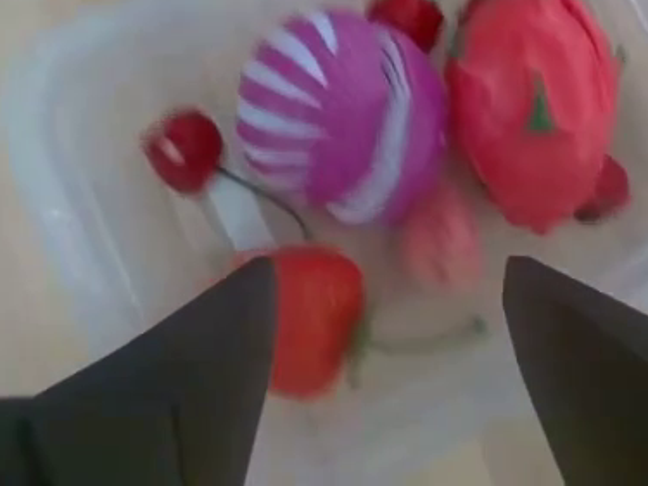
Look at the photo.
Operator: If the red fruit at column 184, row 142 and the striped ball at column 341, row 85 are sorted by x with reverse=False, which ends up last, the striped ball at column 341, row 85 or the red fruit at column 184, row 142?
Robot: the striped ball
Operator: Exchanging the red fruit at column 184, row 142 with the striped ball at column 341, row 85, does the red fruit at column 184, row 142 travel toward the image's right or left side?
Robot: right
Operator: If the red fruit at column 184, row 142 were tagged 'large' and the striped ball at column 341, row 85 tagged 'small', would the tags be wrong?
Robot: yes
